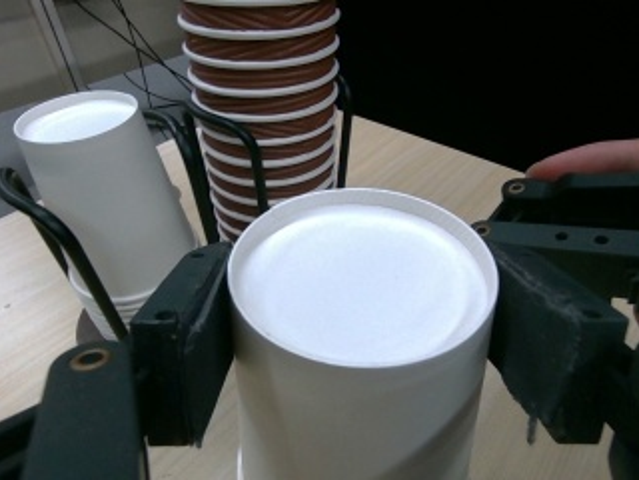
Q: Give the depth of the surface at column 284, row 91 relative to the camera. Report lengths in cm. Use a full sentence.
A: From the lens, the surface at column 284, row 91 is about 22.4cm away.
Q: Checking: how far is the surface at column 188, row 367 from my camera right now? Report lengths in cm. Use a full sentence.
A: In this image, the depth of the surface at column 188, row 367 is roughly 6.9cm.
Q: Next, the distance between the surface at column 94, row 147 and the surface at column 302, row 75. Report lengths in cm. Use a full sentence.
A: The surface at column 94, row 147 and the surface at column 302, row 75 are 10.7cm apart.
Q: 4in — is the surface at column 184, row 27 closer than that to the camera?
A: no
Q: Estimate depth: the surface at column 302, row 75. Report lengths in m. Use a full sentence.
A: The estimated depth of the surface at column 302, row 75 from the camera is 0.226m.
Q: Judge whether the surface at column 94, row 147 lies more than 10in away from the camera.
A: no
